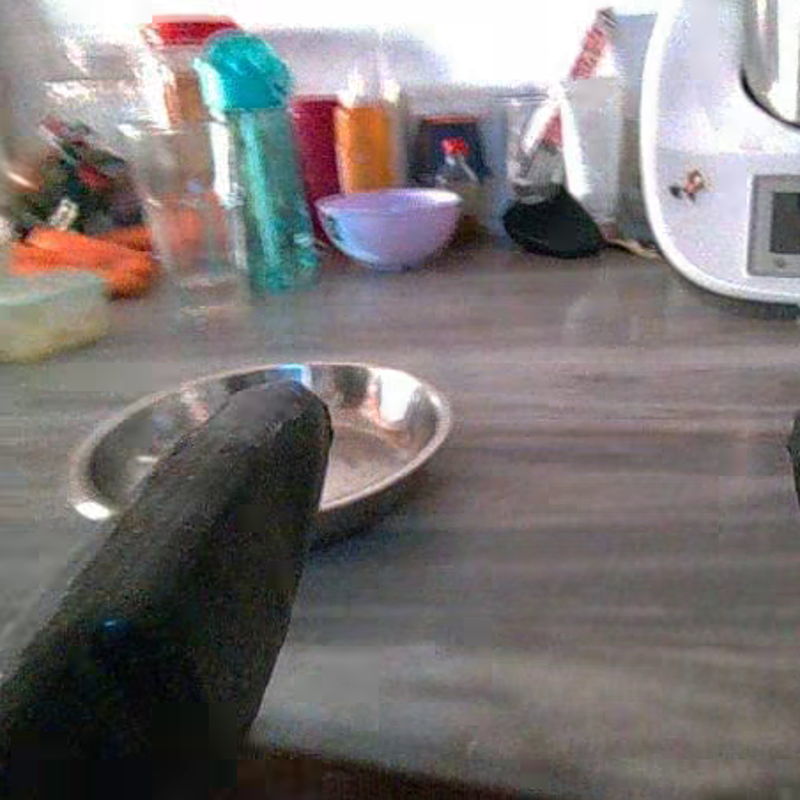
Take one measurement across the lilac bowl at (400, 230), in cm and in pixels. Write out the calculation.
True size: about 11.5 cm
Edge pixels: (324, 230), (453, 230)
Size in pixels = 453 - 324 = 129 px
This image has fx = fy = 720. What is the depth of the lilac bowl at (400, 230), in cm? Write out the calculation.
Depth = focal length * true size / size in pixels = 720 * 11.5 / 129 = 64.2 cm
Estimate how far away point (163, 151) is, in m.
0.512
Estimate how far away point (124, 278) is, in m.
0.564
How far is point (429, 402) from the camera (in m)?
0.309
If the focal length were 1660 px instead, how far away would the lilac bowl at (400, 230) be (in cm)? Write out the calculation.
Depth = focal length * true size / size in pixels = 1660 * 11.5 / 129 = 148.0 cm
